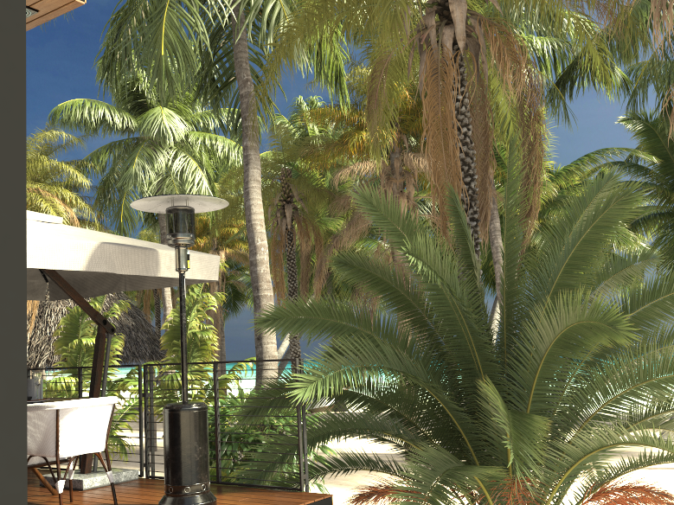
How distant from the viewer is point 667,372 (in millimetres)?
6231

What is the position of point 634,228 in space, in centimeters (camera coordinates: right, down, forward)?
(1118, -89, 2920)

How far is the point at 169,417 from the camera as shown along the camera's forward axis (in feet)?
17.0

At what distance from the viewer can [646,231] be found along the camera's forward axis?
3079cm

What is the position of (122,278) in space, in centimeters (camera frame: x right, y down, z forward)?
(-201, 25, 712)

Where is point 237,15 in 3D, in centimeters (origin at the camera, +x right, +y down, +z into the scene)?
(-195, -463, 1503)

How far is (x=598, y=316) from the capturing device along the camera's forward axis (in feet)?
17.6

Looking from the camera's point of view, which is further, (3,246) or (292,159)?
(292,159)

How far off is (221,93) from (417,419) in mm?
11696

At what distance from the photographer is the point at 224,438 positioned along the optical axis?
463 inches

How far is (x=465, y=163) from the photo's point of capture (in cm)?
986

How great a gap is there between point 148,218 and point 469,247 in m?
26.8

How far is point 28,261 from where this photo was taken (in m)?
4.92

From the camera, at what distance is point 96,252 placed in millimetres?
5378

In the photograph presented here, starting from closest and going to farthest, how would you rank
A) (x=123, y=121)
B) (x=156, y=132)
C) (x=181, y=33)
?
(x=181, y=33) → (x=156, y=132) → (x=123, y=121)

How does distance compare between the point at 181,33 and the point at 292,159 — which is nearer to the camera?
the point at 181,33

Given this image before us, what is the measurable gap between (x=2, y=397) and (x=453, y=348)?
15.1ft

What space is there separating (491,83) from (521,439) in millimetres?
7715

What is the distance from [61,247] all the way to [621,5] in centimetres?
729

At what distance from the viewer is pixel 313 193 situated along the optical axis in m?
21.8

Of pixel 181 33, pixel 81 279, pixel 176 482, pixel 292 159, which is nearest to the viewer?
pixel 176 482

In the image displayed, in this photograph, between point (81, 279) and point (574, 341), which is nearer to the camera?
point (574, 341)

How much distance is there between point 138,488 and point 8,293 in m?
3.09
